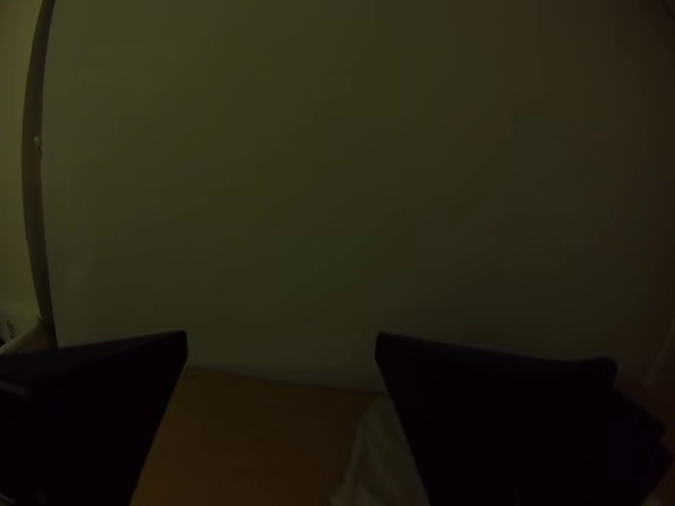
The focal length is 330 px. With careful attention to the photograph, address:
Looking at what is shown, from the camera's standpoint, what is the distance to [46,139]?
41.5 cm

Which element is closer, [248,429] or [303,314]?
[248,429]

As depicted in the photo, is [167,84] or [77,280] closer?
[167,84]

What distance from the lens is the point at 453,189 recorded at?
0.477 m

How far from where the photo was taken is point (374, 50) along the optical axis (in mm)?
410

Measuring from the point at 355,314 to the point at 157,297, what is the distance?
1.147 feet

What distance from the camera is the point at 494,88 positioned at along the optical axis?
427 mm

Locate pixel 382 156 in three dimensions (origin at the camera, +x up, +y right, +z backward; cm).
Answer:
(14.0, 6.8, -46.1)

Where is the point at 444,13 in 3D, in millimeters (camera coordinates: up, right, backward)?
(374, 190, -389)

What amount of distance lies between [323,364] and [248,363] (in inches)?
5.39

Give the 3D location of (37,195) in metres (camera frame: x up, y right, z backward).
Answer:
(0.132, -0.638, -0.467)

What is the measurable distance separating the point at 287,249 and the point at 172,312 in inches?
9.66

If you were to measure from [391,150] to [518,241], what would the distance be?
27.3 cm

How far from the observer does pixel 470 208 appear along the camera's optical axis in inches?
19.10

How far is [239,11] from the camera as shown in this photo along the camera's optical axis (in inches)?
15.01

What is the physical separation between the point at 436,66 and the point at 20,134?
2.725ft

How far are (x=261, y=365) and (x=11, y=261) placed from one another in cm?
68.3

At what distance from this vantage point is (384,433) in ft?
1.444

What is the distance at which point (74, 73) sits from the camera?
38.3cm

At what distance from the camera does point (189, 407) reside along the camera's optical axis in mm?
424

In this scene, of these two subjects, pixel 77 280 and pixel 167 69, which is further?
pixel 77 280
